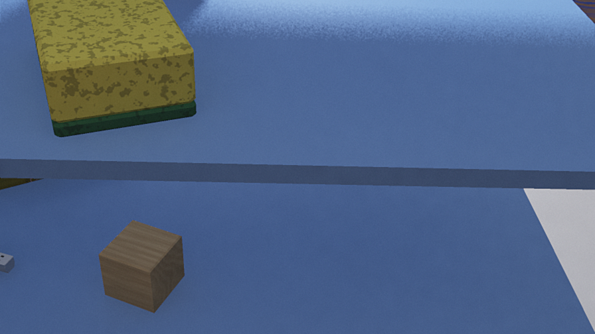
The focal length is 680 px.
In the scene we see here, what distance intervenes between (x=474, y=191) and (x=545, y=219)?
24.7 cm

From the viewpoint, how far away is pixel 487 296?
1.282ft

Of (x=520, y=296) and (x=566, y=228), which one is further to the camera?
(x=566, y=228)

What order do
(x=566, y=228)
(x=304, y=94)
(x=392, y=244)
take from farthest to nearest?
(x=566, y=228), (x=392, y=244), (x=304, y=94)

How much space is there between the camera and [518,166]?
26.1cm

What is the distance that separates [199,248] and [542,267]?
21.0 centimetres

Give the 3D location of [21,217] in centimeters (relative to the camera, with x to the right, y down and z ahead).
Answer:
(-17.5, 3.2, 42.8)

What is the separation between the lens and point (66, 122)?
26.0 centimetres

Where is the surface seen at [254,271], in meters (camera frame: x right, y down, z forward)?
(-0.025, 0.062, 0.399)

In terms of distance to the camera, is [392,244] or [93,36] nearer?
[93,36]

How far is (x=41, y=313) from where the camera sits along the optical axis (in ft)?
1.196

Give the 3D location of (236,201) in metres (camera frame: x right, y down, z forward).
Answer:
(-0.041, 0.023, 0.452)

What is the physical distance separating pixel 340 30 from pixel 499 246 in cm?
17.6

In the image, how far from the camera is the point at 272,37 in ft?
1.134

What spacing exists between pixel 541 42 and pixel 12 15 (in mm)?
277

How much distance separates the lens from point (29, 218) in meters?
0.428

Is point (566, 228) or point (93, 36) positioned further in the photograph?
point (566, 228)

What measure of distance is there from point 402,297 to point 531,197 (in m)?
0.377

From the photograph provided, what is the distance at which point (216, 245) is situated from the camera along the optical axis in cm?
41.5

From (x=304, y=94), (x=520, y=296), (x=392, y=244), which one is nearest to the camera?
(x=304, y=94)

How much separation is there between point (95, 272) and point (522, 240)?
26.4 centimetres

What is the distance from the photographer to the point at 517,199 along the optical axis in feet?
1.535

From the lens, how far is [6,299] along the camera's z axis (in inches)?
14.62
